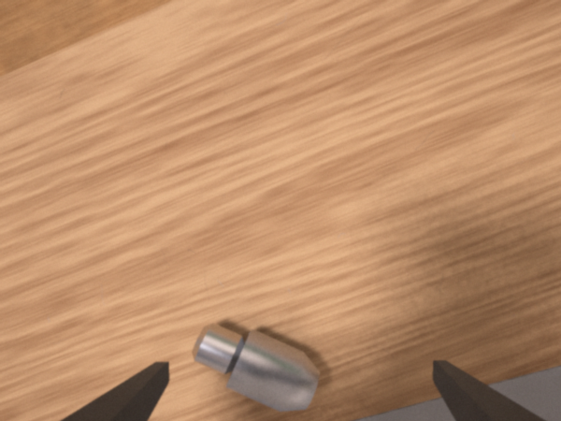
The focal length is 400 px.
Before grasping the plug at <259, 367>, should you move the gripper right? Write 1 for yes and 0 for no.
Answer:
0
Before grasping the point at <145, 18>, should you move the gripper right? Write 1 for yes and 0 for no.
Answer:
0
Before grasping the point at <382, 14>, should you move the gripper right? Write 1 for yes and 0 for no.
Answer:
1
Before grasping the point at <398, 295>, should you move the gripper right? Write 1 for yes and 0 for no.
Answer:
1
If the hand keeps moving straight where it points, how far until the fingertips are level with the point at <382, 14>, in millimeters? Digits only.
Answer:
21
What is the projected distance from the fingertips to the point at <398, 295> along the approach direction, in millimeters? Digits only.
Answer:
22
